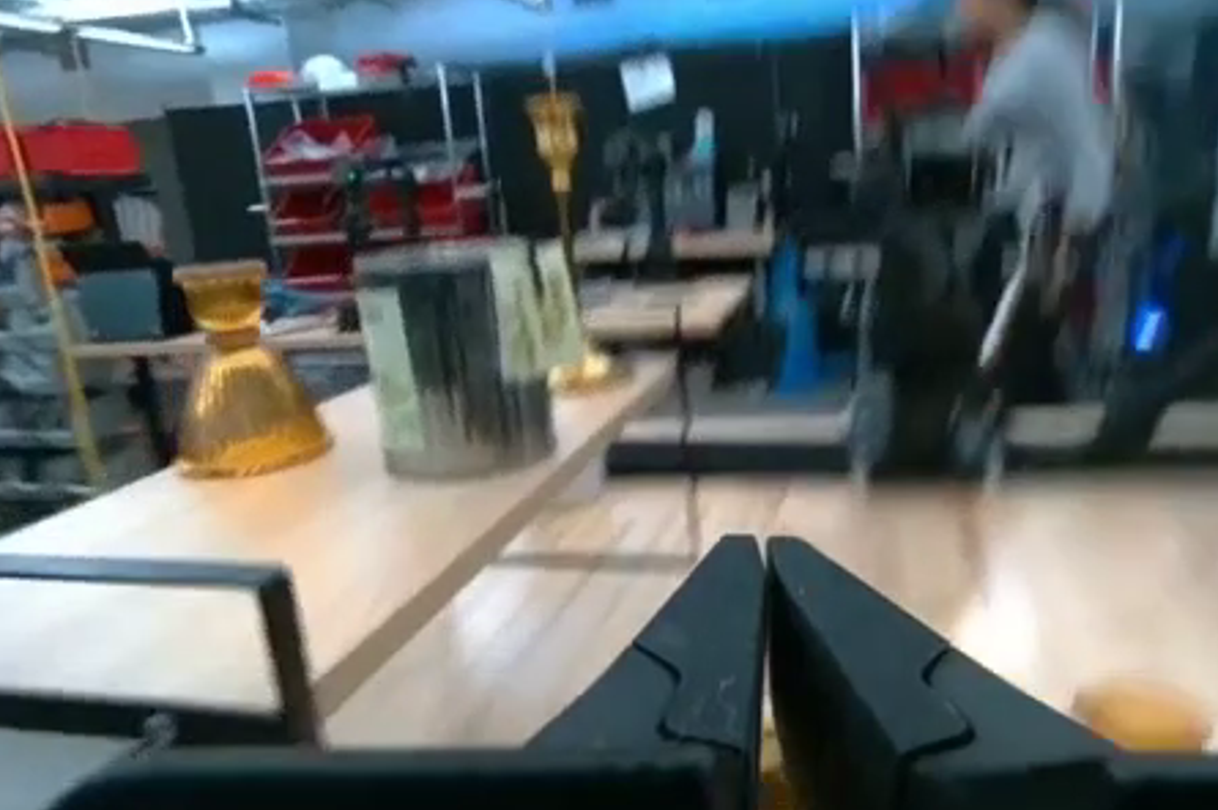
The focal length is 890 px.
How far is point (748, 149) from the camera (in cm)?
457.7
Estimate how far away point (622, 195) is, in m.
4.832
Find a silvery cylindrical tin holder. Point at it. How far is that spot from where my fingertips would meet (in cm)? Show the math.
Where the fingertips would meet: pixel (765, 585), depth ≈ 11.0 cm
Silvery cylindrical tin holder: pixel (466, 406), depth ≈ 35.7 cm
Ahead = object depth - fingertip depth = 35.7 - 11.0 = 24.7 cm
Right of the fingertips ≈ -9.7 cm
Down from the fingertips ≈ -2.9 cm
Total distance = sqrt(ahead^2 + right^2 + down^2) = sqrt(24.7^2 + (-9.7)^2 + (-2.9)^2) = 26.7 cm
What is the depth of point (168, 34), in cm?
426.0
